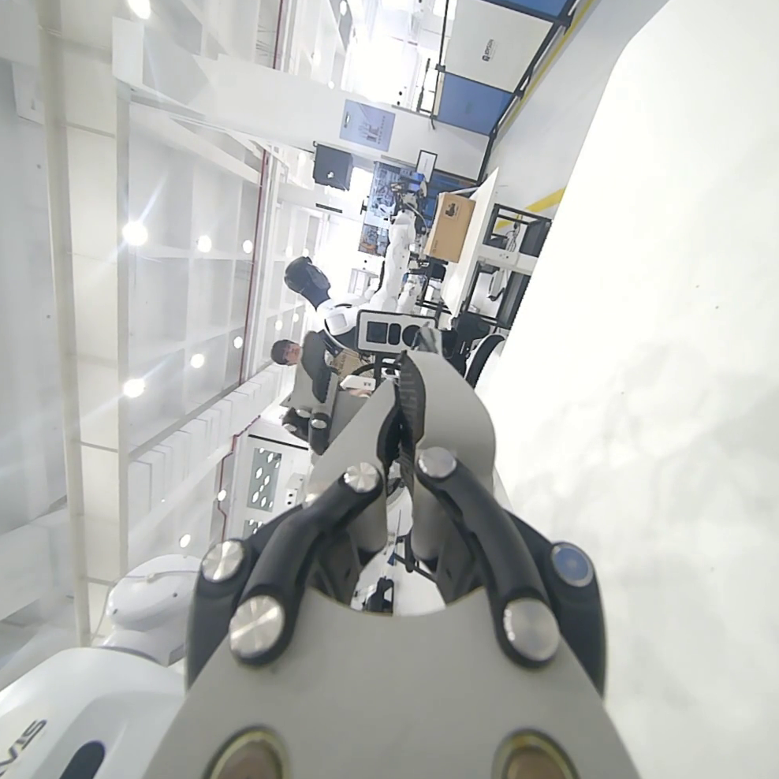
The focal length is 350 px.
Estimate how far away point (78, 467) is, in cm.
352.4
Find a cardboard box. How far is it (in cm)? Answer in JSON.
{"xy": [455, 210], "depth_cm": 167.8}
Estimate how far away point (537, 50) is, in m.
3.233
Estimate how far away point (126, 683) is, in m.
0.361
